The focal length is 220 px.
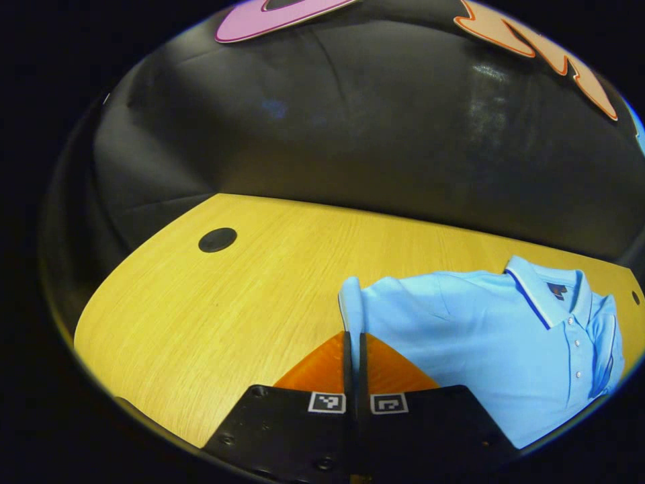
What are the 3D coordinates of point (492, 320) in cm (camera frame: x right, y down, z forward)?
(14.7, 8.1, 13.3)

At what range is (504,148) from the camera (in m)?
0.161

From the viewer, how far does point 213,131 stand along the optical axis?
0.263 meters

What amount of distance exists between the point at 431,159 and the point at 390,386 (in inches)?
9.94

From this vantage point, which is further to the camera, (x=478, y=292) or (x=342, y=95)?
(x=342, y=95)

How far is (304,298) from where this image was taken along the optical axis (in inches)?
6.49

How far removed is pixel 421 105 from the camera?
0.170m

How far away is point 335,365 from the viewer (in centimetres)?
9.7

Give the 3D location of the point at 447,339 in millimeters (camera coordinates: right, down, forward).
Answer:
(93, 87, 129)

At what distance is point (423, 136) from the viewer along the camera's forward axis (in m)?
0.196

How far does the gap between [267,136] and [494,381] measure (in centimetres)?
38.6

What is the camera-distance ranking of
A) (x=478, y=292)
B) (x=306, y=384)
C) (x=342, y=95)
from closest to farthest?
(x=306, y=384)
(x=478, y=292)
(x=342, y=95)

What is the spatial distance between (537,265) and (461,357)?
0.636 ft

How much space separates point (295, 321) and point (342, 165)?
21.3cm

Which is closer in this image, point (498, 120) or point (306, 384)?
point (306, 384)

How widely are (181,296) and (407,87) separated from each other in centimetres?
32.8

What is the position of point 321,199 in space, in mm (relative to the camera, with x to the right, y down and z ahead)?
(-3, -70, 308)

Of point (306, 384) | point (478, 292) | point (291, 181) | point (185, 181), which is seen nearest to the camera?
point (306, 384)

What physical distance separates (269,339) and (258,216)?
0.195 metres

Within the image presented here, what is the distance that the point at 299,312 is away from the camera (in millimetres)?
152

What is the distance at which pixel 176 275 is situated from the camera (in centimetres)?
18.6

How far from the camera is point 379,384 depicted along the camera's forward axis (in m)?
0.076

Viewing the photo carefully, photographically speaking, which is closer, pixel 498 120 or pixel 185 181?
pixel 498 120
